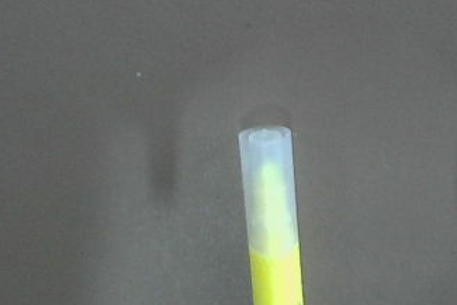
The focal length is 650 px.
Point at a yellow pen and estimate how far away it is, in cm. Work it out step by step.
Position in the image: (267, 169)
Edges: (251, 264), (299, 261)
Size in the image = √((299 - 251)² + (264 - 261)²) = 48 px
Physical size ≈ 1.5 cm
Depth = focal length × physical size / size in the image = 650 × 1.5 / 48 = 20.3 cm
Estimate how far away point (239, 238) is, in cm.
20.6
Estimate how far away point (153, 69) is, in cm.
19.5
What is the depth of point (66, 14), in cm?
19.3
